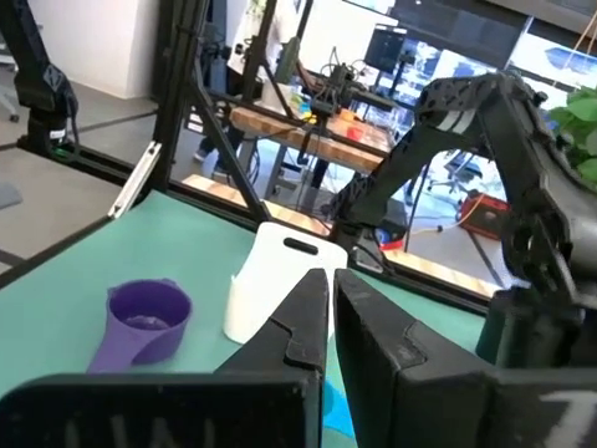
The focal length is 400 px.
Input: Let me know the depth of the spot at <435, 25>.
1) 7.41 metres 2) 15.19 metres 3) 3.62 metres
Output: 3
Input: Which one is more distant from the lens: the spot at <65, 213> or the spot at <434, 26>?
1) the spot at <434, 26> 2) the spot at <65, 213>
Output: 1
Input: Estimate how far from the lens the spot at <64, 29> is.
1) 1.80 metres 2) 3.57 metres
Output: 2
Input: what is distance between the spot at <478, 50> and the spot at <64, 29>
1) 2.42 metres 2) 3.72 metres 3) 8.76 metres 4) 5.71 metres
Output: 2
